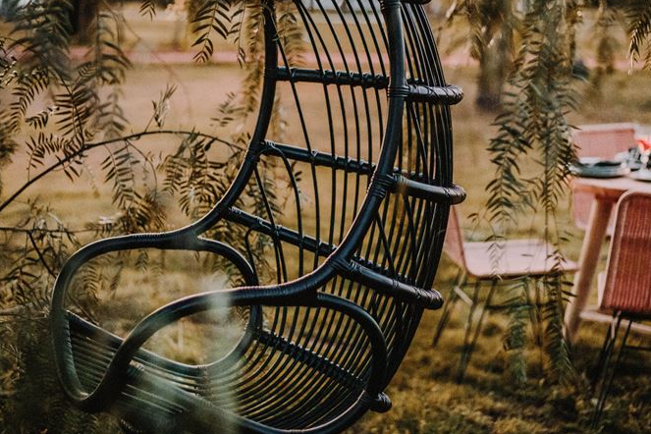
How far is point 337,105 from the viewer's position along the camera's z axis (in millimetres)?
7319

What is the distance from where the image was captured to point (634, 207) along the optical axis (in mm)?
2701

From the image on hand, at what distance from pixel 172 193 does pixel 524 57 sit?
80 centimetres

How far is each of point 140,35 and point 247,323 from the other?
0.75 m

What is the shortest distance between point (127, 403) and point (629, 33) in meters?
0.87

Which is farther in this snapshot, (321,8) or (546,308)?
(321,8)

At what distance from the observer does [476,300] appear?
375 centimetres

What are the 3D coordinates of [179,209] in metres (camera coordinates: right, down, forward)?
(-0.29, -0.02, 1.72)

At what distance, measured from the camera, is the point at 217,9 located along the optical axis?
1.28m

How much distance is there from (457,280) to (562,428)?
83 centimetres

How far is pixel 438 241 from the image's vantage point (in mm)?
1369

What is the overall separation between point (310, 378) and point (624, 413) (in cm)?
188

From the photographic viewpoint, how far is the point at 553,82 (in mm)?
1112

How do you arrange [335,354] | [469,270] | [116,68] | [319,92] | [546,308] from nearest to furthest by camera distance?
[116,68], [546,308], [335,354], [469,270], [319,92]

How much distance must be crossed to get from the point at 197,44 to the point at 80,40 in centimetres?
22

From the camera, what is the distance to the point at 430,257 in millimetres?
1371

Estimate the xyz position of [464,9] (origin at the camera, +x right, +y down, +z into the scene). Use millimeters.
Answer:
(222, -331, 1334)

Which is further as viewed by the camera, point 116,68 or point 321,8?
point 321,8

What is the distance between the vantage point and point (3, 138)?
1.71 m

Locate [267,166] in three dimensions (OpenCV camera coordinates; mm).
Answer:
(-129, -113, 1899)

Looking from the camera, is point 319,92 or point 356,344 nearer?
point 356,344

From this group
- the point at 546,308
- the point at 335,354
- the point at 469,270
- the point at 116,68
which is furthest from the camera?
the point at 469,270

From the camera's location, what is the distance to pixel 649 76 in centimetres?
133
